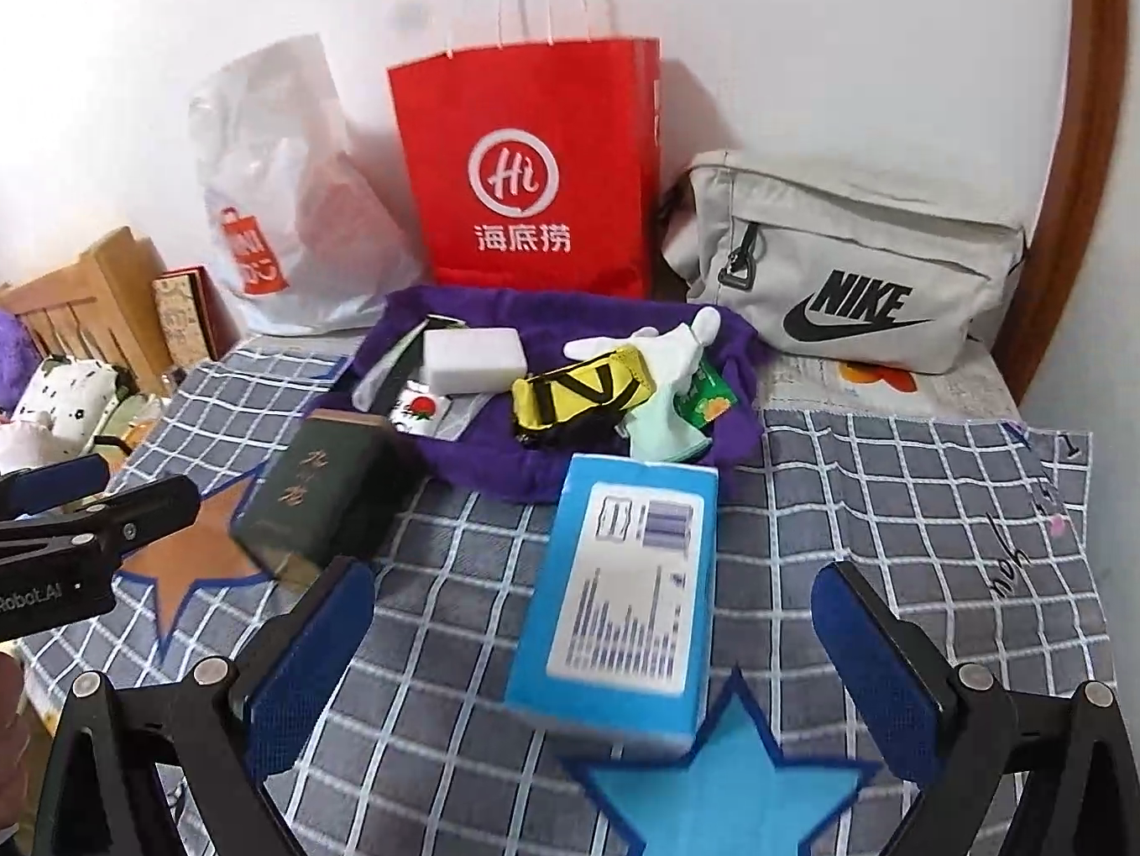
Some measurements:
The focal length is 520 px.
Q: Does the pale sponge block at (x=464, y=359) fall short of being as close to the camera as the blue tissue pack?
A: yes
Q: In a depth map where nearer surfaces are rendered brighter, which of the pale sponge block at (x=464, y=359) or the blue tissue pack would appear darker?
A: the pale sponge block
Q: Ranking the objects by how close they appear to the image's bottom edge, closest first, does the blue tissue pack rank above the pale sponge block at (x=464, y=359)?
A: yes
